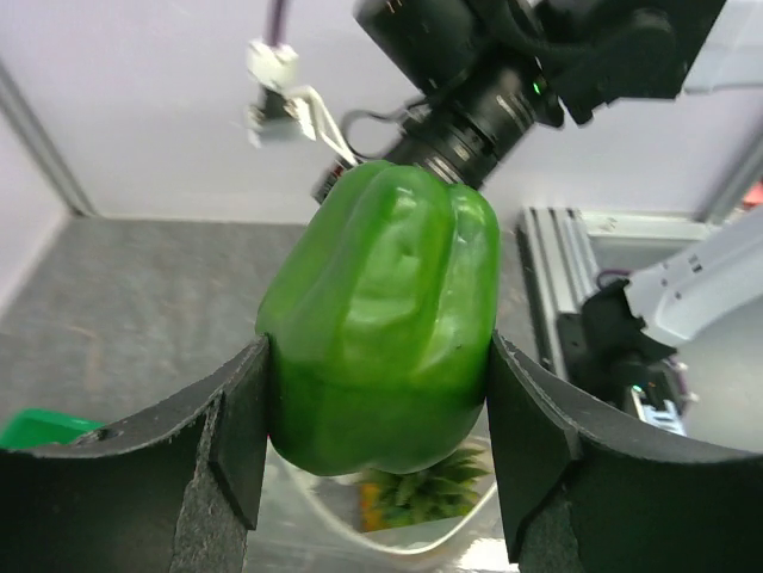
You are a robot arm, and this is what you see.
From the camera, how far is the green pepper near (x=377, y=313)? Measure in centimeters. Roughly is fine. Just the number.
12
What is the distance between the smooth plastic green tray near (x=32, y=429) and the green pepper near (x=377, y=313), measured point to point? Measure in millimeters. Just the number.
513
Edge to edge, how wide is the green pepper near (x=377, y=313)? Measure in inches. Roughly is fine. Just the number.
3
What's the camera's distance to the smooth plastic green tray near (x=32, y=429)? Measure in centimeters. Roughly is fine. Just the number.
46
